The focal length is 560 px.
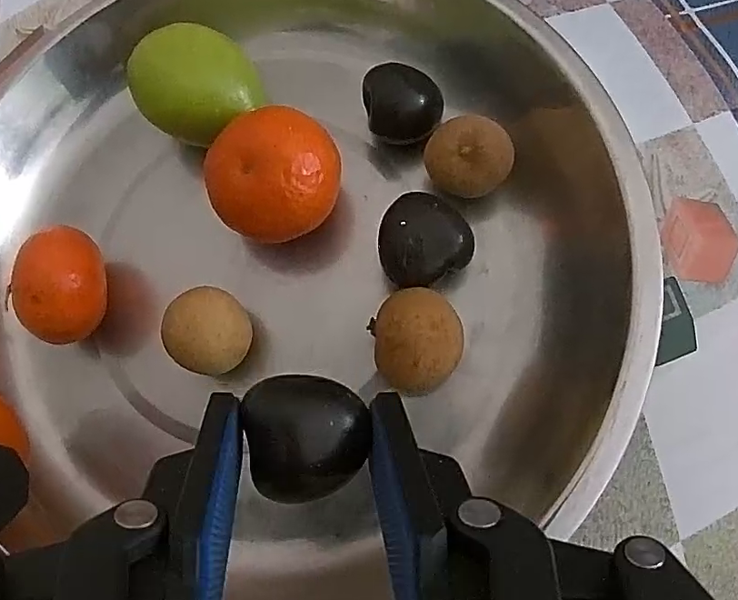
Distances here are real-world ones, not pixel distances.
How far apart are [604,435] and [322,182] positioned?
9.8 centimetres

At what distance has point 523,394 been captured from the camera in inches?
6.03

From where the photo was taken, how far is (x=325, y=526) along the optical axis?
0.497ft

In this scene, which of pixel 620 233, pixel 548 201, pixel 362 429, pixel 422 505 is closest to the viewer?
pixel 422 505

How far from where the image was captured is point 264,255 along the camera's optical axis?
17.5 cm

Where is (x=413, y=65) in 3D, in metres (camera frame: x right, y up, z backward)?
(0.017, 0.081, -0.182)

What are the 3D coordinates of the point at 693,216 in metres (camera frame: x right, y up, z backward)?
(0.111, 0.026, -0.165)

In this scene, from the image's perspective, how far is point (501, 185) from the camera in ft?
0.556

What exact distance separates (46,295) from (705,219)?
0.698ft

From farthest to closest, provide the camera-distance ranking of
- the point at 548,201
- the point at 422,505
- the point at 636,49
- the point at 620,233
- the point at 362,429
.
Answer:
the point at 636,49, the point at 548,201, the point at 620,233, the point at 362,429, the point at 422,505

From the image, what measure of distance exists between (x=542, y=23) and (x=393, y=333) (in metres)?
0.105

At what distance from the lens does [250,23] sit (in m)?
0.187

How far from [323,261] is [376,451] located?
0.076m

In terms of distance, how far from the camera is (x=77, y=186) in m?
0.186

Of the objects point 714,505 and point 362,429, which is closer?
point 362,429

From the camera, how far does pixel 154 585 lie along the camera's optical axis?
6.8 cm

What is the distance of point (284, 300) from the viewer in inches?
6.72

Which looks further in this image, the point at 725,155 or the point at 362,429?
the point at 725,155

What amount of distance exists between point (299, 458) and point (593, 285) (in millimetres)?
91

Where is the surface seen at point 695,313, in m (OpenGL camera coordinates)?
(0.105, -0.006, -0.157)

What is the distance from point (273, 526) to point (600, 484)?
9.2cm

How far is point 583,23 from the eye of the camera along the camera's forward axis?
0.188 metres

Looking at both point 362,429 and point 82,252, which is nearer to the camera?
point 362,429
